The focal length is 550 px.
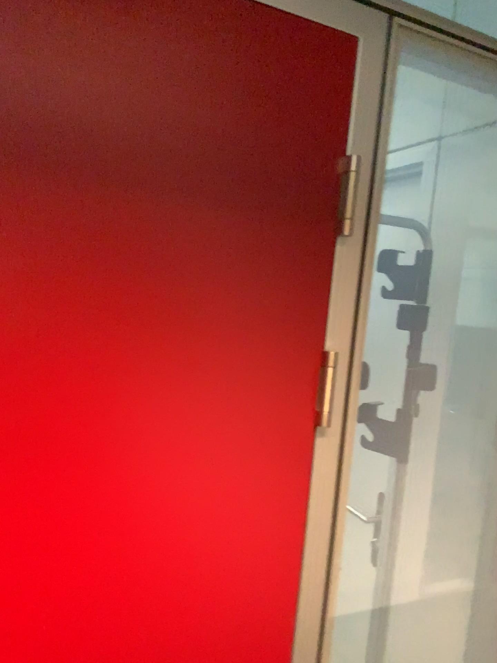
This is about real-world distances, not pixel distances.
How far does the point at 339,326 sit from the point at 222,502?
0.33 m

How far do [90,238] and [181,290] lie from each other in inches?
5.5

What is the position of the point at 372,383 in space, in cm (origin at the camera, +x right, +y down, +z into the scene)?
(40, 19, 176)

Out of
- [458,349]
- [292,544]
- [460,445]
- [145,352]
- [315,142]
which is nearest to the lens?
[145,352]

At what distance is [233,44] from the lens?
2.48 ft

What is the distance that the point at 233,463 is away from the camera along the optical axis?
0.83m

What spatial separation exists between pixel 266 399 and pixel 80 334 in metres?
0.30

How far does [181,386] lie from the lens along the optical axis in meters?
0.78

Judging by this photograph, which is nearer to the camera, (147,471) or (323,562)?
(147,471)

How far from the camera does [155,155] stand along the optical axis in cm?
73

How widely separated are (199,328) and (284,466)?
27 centimetres

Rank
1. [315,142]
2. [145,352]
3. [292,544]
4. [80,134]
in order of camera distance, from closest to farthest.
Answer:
[80,134] < [145,352] < [315,142] < [292,544]

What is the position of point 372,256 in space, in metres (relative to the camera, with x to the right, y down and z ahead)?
(0.21, -0.11, 0.92)

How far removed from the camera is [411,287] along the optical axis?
1.58 meters

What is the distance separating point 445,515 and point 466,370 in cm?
45

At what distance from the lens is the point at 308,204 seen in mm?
833

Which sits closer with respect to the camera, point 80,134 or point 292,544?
point 80,134

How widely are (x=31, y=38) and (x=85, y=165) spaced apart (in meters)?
0.16

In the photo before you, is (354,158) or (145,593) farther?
(354,158)

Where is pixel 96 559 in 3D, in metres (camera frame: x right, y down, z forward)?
(-0.21, 0.32, 0.75)

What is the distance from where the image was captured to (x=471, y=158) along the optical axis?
1.08 meters

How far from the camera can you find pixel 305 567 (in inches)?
35.6

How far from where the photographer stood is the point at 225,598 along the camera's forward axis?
84 centimetres
